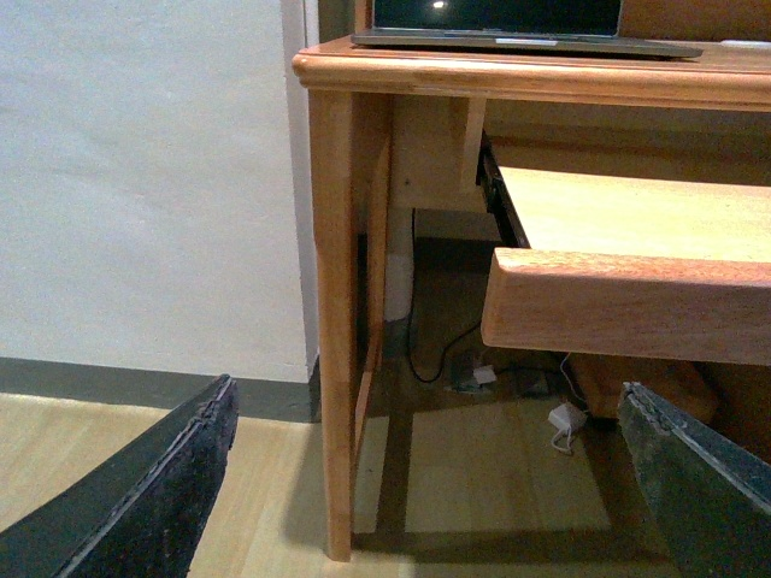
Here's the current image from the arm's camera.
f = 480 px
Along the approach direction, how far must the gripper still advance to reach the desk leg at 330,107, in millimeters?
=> Approximately 343 millimeters.
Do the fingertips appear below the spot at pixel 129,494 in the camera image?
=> No.
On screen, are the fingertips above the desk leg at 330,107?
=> No.
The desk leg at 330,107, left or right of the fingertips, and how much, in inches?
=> Around 2.1 inches left.
